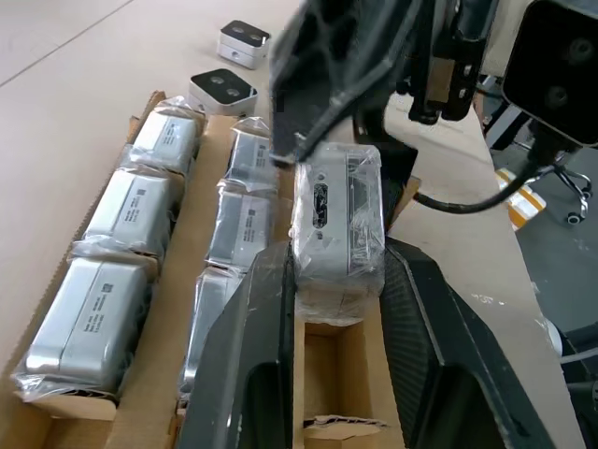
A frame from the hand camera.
Work out how far the surface at x=140, y=313 is from the surface at x=491, y=239. Tell me briefly.
Answer: roughly 24.5 centimeters
What's the distance to the surface at x=514, y=26 from the camera position? Tell me briefly.
Answer: Close to 12.3 centimeters.
Between the surface at x=576, y=434 and the surface at x=254, y=94, what's closest to the camera? Answer in a sentence.
Answer: That would be the surface at x=576, y=434.
